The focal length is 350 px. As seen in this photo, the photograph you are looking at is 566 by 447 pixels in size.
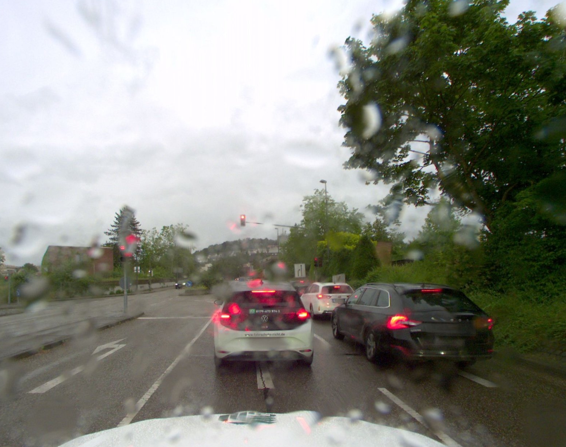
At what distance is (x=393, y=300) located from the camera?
232 inches

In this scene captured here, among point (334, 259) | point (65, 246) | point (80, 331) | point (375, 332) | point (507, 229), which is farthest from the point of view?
point (65, 246)

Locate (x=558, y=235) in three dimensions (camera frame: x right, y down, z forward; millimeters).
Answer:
(6532, 366, 9386)

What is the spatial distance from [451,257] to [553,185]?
3347 millimetres

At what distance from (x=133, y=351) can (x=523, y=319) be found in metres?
8.37

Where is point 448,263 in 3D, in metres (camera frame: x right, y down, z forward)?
(5.29, 1.38, 12.16)

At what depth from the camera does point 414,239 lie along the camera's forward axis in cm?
2613

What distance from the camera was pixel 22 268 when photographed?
114 feet

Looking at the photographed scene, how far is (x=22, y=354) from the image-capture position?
6.28 meters

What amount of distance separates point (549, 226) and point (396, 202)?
6742mm

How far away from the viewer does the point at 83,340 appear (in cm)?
844

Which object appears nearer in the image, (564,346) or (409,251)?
(564,346)

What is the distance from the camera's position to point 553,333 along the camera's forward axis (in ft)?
23.8

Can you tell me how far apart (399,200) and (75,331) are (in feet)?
43.8

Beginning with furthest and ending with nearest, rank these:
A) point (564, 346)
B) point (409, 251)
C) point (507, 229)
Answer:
point (409, 251), point (507, 229), point (564, 346)

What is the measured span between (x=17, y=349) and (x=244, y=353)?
5108 millimetres

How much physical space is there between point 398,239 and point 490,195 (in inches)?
2799

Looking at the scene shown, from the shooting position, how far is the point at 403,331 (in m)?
5.66

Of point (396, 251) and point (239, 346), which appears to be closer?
point (239, 346)

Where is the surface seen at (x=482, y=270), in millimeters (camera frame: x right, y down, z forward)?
(5757, 1428, 11028)

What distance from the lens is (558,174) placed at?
11.3m

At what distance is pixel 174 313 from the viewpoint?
15.9 m
